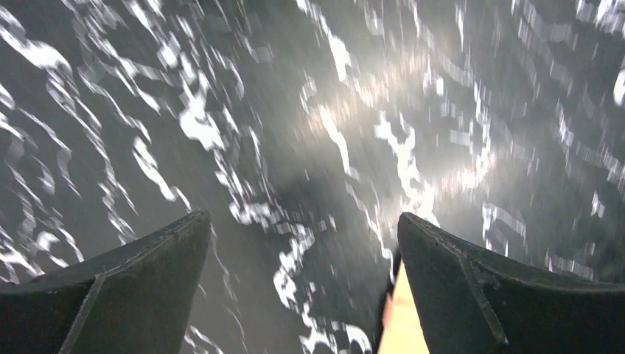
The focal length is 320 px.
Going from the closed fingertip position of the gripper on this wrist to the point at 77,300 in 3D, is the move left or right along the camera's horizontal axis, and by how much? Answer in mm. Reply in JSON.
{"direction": "left", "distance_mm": 44}

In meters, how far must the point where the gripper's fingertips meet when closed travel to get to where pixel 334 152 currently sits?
0.120

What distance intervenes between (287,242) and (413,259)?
15.1cm

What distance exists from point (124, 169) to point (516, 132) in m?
0.323

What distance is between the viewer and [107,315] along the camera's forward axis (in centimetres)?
7.3

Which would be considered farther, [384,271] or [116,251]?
[384,271]

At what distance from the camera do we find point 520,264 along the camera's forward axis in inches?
3.36

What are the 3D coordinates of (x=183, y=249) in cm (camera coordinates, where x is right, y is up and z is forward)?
(-4.6, -2.6, 11.8)

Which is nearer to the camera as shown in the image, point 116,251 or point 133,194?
point 116,251

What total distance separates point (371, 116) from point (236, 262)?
16.4 centimetres

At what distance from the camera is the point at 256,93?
10.16 inches

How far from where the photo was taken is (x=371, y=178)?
0.856 ft

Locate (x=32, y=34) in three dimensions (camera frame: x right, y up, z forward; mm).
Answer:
(-223, 118, 256)

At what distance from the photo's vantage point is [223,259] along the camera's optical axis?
265mm

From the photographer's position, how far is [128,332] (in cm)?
8.2

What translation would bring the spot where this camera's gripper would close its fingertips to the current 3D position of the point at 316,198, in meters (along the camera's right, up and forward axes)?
(0.010, 0.002, 0.113)

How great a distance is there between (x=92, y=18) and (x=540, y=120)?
0.375m

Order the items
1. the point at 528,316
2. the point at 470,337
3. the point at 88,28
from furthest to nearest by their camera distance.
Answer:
1. the point at 88,28
2. the point at 470,337
3. the point at 528,316

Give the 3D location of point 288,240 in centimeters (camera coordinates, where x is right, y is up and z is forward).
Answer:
(-1.5, -5.0, 26.4)

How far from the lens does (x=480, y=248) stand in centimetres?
9.6

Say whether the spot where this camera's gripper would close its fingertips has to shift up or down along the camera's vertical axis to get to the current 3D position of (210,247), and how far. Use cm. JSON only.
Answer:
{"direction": "down", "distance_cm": 3.8}

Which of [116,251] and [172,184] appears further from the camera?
[172,184]

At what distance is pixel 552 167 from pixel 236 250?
27.0cm

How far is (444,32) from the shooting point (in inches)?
10.03

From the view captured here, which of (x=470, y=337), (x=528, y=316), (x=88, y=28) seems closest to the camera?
(x=528, y=316)

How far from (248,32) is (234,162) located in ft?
0.347

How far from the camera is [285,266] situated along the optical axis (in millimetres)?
265
